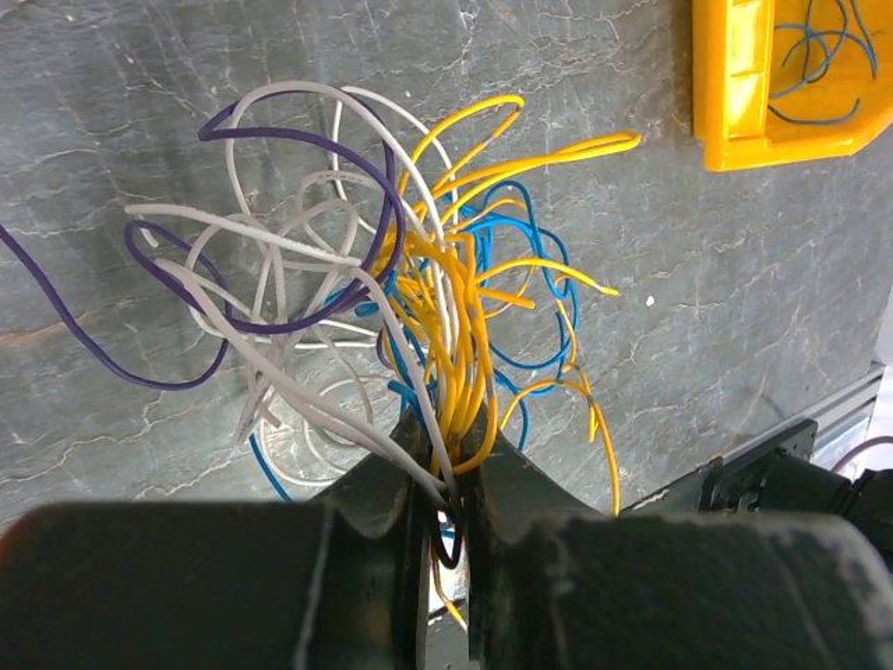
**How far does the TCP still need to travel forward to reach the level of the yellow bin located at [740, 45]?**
18.5 cm.

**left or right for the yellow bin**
Right.

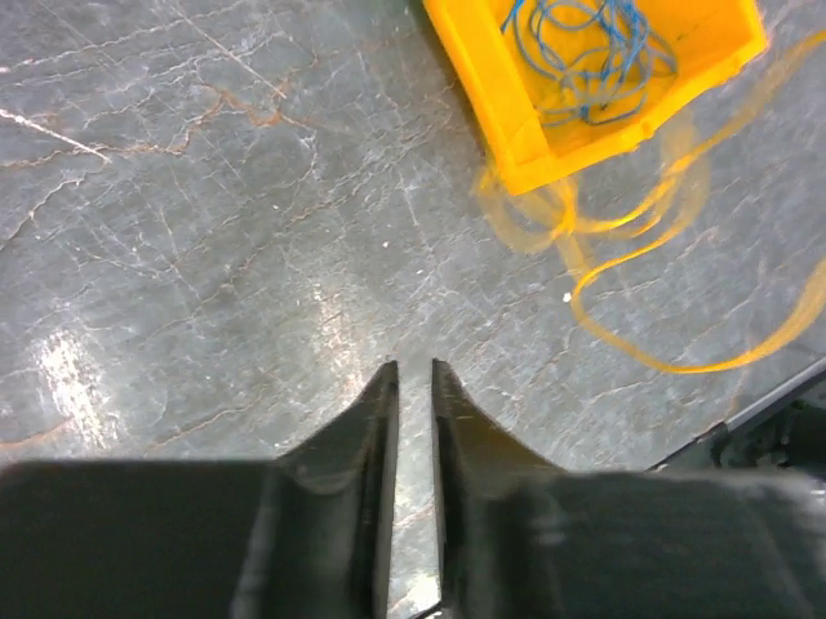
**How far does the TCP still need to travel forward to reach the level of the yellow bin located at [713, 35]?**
25.6 cm.

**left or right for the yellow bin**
Right.

